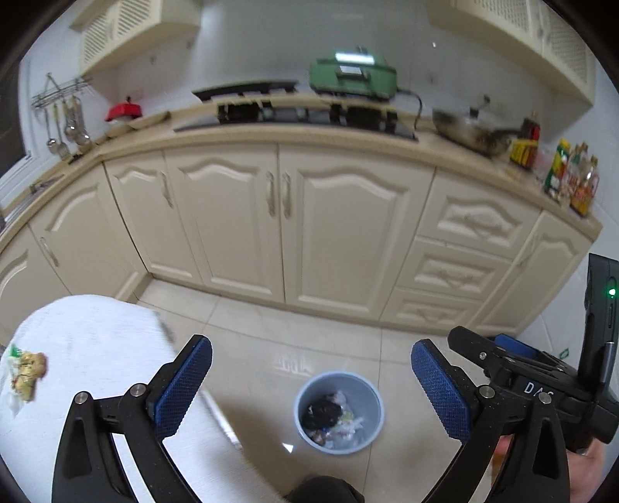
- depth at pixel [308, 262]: 82.4cm
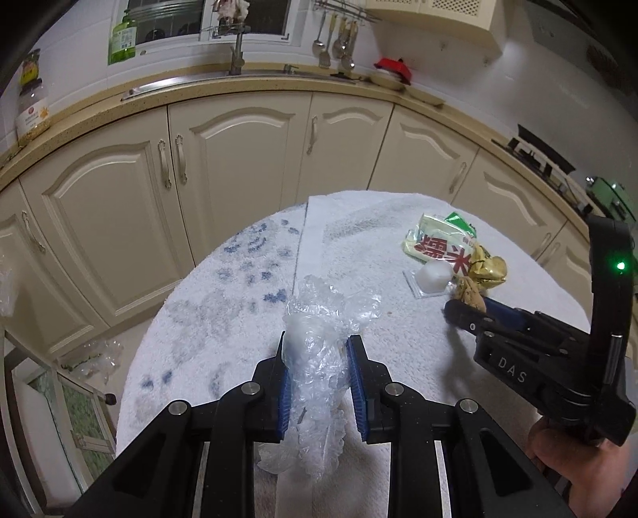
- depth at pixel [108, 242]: 49.1cm
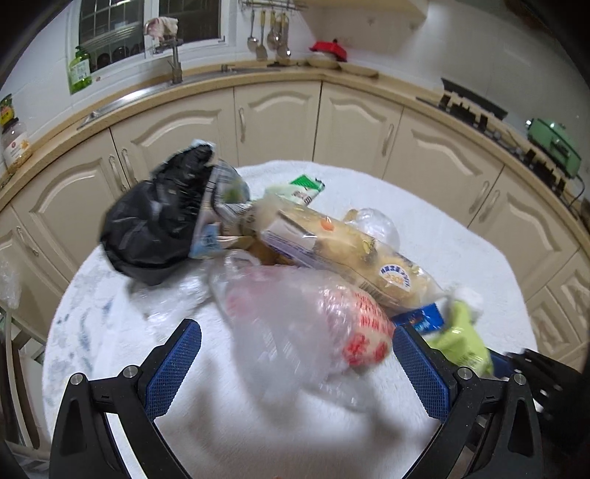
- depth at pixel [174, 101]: 54.8cm
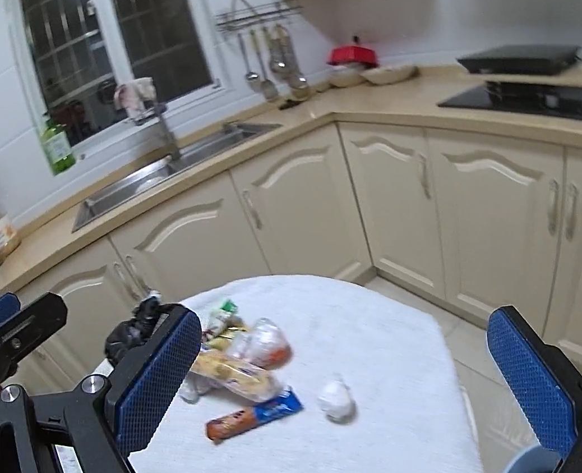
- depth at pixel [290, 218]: 115.0cm
